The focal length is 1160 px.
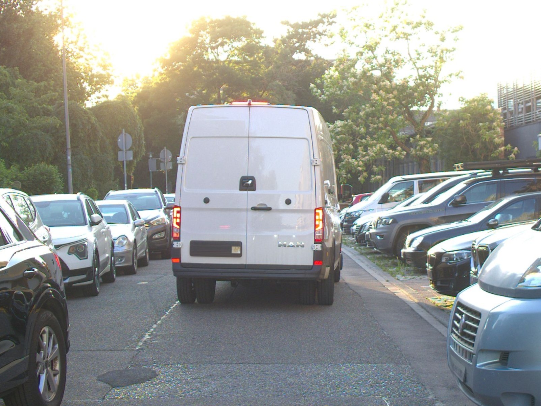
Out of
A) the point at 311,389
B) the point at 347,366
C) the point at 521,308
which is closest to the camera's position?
the point at 521,308

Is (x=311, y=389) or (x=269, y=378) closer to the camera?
(x=311, y=389)

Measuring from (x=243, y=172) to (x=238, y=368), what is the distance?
179 inches

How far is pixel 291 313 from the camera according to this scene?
14.4m

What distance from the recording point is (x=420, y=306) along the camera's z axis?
1576 cm

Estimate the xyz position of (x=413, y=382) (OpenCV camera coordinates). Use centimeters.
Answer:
(116, 145, 939)

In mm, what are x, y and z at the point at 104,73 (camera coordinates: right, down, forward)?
(-10640, -8255, 74619)

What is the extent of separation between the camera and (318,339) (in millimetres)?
11861

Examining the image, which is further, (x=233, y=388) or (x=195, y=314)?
(x=195, y=314)

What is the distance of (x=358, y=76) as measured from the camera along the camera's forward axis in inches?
2705

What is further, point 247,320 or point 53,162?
point 53,162

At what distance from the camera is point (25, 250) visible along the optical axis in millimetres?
7534

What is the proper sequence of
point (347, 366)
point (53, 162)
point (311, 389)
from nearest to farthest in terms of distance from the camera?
1. point (311, 389)
2. point (347, 366)
3. point (53, 162)

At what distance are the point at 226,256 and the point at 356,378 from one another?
490cm

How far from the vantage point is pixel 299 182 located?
46.5 feet

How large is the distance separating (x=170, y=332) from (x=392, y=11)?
5884cm

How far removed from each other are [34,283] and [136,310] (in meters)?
7.56

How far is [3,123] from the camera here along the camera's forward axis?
40.4 m

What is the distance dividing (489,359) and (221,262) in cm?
798

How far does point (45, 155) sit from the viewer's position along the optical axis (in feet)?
154

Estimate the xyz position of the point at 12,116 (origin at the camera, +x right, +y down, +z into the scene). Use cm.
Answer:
(-874, -292, 3932)

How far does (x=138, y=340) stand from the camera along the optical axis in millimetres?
11876

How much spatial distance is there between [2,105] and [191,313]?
2751cm
